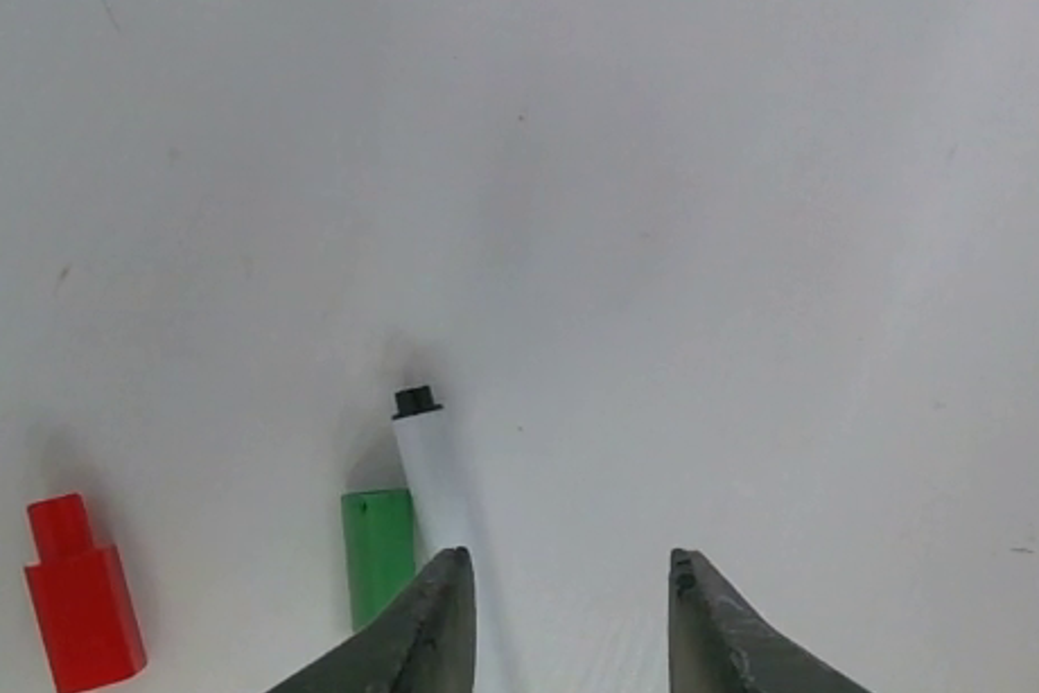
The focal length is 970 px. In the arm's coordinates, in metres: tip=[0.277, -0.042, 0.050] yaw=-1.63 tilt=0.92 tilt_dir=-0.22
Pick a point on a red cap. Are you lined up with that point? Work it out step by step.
Red cap: pixel (80, 601)
Going straight down, the gripper lands at: (528, 553)
Gap right in the picture ~ -0.079 m
Gap up in the picture ~ -0.007 m
Picture right, in the arm's axes = (cos(yaw), sin(yaw)) = (cos(-1.63), sin(-1.63)) = (-0.059, -0.998)
Picture up, in the arm's axes = (-sin(yaw), cos(yaw)) = (0.998, -0.059)
Move = gap right * picture right + gap up * picture up = -0.079 * (-0.059, -0.998) + (-0.007) * (0.998, -0.059) = (-0.002, 0.079) m
New position = tip + move = (0.277, -0.042) + (-0.002, 0.079) = (0.275, 0.037) m
Length of the move = sqrt((-0.002)**2 + 0.079**2) = 0.079 m
Lined up (within 0.02 m)? 0.079 >= 0.02, so no
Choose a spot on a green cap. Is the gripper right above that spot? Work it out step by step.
Green cap: pixel (378, 551)
Going straight down, the gripper lands at: (528, 553)
Gap right in the picture ~ -0.029 m
Gap up in the picture ~ 0.001 m
Picture right, in the arm's axes = (cos(yaw), sin(yaw)) = (cos(-1.63), sin(-1.63)) = (-0.059, -0.998)
Picture up, in the arm's axes = (-sin(yaw), cos(yaw)) = (0.998, -0.059)
Move = gap right * picture right + gap up * picture up = -0.029 * (-0.059, -0.998) + 0.001 * (0.998, -0.059) = (0.003, 0.029) m
New position = tip + move = (0.277, -0.042) + (0.003, 0.029) = (0.280, -0.013) m
Length of the move = sqrt(0.003**2 + 0.029**2) = 0.029 m
Lined up (within 0.02 m)? 0.029 >= 0.02, so no
